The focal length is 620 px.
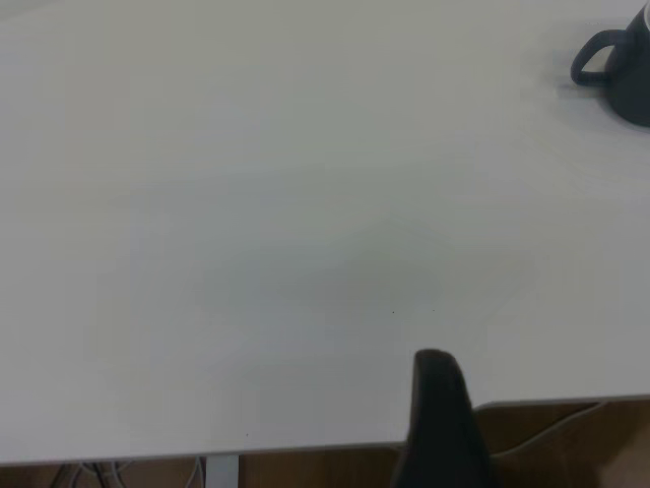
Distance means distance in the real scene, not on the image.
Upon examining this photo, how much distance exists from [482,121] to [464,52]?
3.22 inches

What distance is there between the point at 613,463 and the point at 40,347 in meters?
1.227

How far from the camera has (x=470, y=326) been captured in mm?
491

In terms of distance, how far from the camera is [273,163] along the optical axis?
55.6 cm

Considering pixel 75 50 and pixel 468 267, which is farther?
pixel 75 50

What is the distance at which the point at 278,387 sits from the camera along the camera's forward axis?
0.472 m

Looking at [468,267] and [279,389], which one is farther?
[468,267]

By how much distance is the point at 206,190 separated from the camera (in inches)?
21.43

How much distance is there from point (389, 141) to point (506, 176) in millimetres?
107

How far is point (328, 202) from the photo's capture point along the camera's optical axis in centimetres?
53.8

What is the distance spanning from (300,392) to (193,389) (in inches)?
3.17

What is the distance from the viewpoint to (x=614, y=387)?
0.471m

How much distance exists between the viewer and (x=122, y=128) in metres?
0.573

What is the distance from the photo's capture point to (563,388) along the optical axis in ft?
1.544

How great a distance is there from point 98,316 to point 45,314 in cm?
4.2

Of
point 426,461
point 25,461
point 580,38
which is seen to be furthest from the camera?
point 580,38

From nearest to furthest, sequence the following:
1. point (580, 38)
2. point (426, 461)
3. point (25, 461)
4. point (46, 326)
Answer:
point (426, 461) → point (25, 461) → point (46, 326) → point (580, 38)

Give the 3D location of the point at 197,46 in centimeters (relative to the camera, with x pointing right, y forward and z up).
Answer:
(-13.1, 61.2, 20.1)

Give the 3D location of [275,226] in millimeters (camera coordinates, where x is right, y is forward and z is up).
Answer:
(-48, 529, 22)

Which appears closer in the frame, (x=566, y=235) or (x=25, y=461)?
(x=25, y=461)

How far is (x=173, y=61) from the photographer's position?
0.605 meters

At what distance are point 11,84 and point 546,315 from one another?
0.526 meters

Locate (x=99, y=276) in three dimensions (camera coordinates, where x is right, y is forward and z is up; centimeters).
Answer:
(-19.0, 51.2, -2.0)
